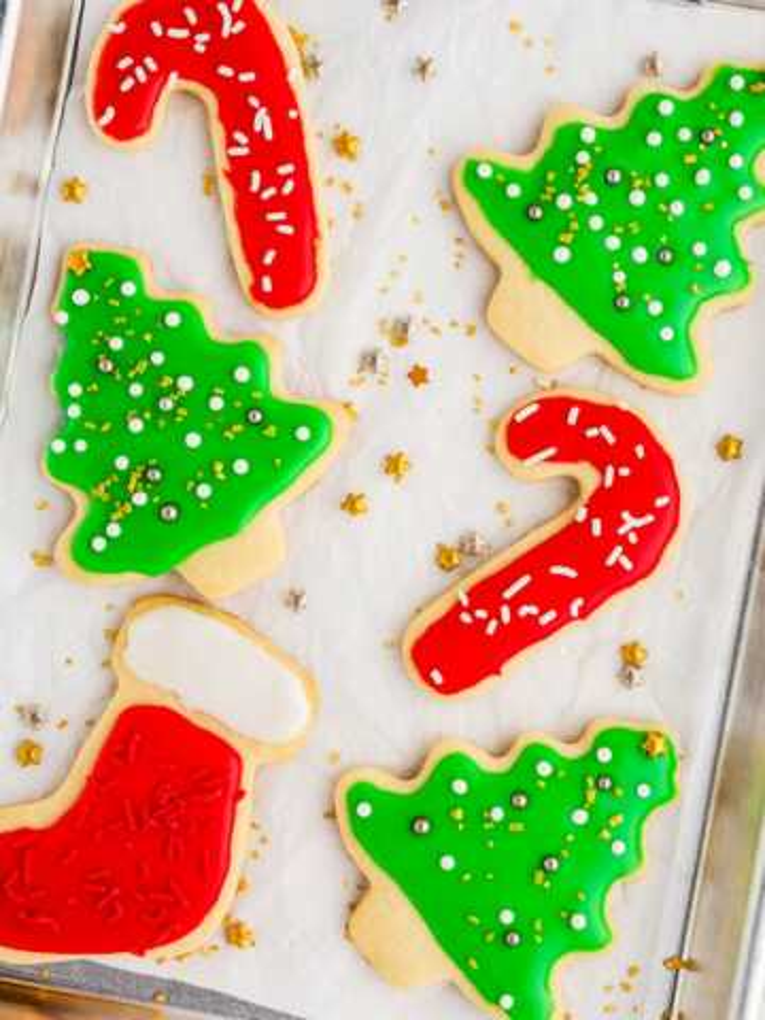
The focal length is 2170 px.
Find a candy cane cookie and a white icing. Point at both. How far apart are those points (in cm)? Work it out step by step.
Candy cane cookie: pixel (559, 547), depth: about 52.3 cm
White icing: pixel (217, 672), depth: about 52.5 cm
Gap across the image: about 8.8 cm
Depth gap = 52.5 - 52.3 = 0.2 cm
Distance = sqrt(gap across the image^2 + depth gap^2) = sqrt(8.8^2 + 0.2^2) = 8.8 cm
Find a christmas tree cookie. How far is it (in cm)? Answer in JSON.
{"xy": [173, 434], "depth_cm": 52.5}
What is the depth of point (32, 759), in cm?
53.2
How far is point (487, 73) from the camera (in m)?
0.53
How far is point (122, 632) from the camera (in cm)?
52.8
